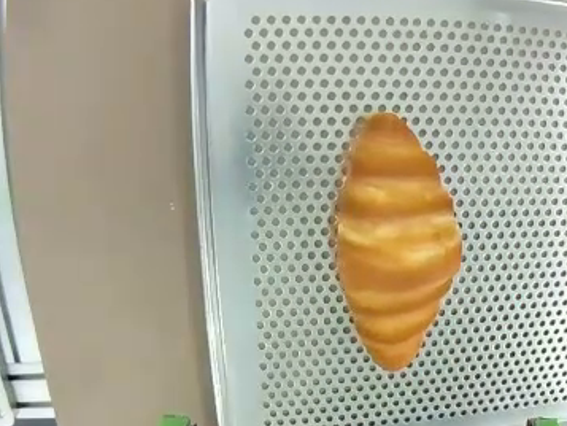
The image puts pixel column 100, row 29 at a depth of 11.7 inches.
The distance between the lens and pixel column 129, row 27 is 11.7 inches.
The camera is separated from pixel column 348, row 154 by 12.5 inches.
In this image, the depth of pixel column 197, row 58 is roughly 11.7 inches.
